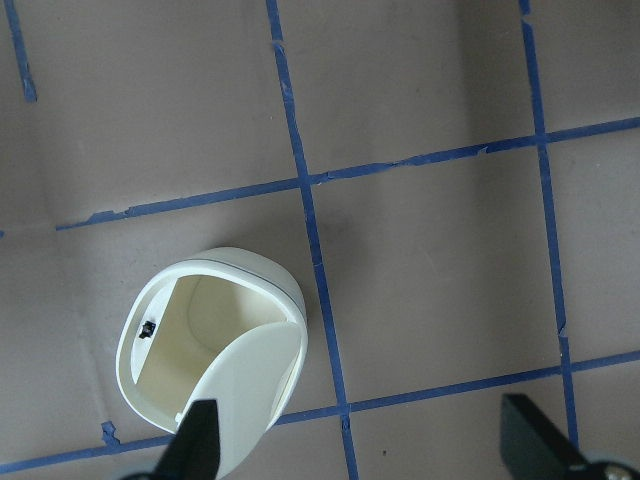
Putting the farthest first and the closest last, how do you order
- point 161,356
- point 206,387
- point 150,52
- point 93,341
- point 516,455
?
point 93,341 > point 150,52 > point 161,356 > point 206,387 > point 516,455

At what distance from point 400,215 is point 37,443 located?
1.462 feet

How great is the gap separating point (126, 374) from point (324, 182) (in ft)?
0.791

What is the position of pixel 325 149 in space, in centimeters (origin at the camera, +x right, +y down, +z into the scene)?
(-0.1, -8.5, 45.0)

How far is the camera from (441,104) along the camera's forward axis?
44.7 centimetres

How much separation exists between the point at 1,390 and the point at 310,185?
383 mm

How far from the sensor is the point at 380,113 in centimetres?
44.7

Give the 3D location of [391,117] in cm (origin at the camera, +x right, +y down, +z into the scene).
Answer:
(6.3, -11.6, 44.7)

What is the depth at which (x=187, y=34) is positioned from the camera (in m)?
0.435

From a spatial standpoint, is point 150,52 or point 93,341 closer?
point 150,52

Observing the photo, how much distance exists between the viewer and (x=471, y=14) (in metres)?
0.437

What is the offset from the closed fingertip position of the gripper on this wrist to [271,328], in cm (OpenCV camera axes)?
(-4.6, -0.2, 13.5)

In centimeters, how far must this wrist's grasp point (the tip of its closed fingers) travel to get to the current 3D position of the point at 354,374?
32.9

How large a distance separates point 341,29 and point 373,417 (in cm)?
38.9

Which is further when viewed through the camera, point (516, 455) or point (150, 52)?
point (150, 52)

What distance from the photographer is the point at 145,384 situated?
0.355m

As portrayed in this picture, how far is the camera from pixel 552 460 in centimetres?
11.3

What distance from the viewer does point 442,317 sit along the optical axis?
472 mm

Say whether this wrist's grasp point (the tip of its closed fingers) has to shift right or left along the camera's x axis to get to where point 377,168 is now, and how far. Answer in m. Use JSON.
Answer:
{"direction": "right", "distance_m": 0.040}

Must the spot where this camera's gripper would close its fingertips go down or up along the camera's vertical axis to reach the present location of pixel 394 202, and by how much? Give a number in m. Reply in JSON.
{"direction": "up", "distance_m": 0.094}

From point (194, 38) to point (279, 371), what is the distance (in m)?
0.316

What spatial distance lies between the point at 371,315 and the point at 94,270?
0.923 feet

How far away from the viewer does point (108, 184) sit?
1.479 feet

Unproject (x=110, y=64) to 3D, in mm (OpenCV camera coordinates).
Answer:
(-204, -164, 437)

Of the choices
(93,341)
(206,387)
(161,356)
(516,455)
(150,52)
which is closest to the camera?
(516,455)

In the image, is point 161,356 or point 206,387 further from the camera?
point 161,356

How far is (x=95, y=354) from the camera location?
47.1 centimetres
